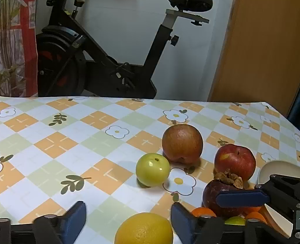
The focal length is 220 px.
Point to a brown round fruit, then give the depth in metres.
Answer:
[182, 142], 0.315 metres

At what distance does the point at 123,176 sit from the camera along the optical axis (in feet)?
0.980

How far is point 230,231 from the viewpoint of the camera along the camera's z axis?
88 millimetres

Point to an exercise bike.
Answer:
(102,57)

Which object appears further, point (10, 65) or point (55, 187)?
point (10, 65)

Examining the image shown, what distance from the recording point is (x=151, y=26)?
1.202m

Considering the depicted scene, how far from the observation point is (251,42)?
24.48 inches

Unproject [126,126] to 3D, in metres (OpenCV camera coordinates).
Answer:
(-0.043, 0.009, 0.409)

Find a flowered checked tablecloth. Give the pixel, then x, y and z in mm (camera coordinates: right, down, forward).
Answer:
(44, 144), at (-171, 33, 326)

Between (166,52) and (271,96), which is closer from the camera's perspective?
(271,96)

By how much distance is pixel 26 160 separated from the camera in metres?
0.287

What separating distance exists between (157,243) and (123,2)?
129.2 centimetres

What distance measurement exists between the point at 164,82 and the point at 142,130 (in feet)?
3.256

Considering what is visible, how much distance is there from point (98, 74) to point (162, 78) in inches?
16.09

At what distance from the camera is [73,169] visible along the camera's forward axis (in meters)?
0.292

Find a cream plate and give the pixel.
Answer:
[280, 170]

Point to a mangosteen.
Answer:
[224,187]

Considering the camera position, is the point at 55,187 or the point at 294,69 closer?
the point at 55,187

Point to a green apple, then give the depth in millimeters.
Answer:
(153, 169), 272 millimeters

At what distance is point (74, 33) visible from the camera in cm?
101.9

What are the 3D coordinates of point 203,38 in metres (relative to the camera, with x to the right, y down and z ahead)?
(0.317, -0.493, 1.191)

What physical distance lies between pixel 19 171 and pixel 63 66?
0.932 metres

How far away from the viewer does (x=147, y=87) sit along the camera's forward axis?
3.683 ft
